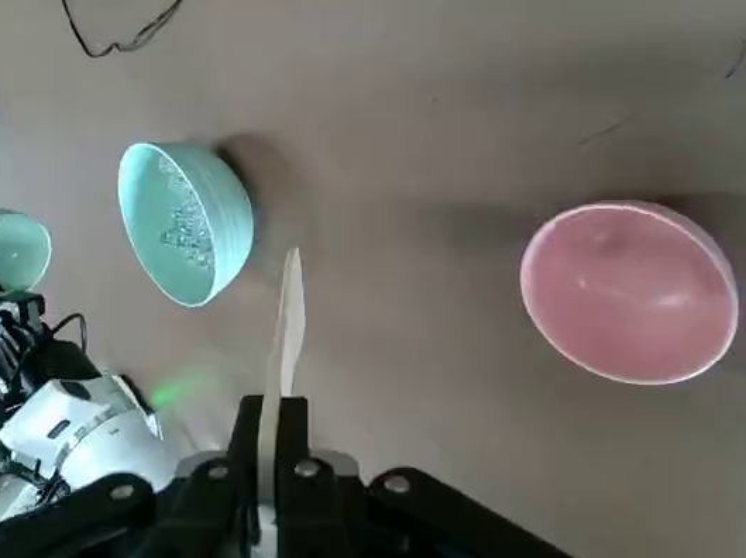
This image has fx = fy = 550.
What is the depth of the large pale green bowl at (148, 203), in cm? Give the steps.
Real size ≈ 19.4 cm
Edges: (186, 144), (186, 306)
Size in pixels = 306 - 144 = 162 px
Distance from the camera = focal length × real size / size in pixels = 550 × 19.4 / 162 = 65.9 cm
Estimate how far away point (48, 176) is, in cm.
112.6
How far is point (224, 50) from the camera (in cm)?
60.4
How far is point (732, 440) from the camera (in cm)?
36.7
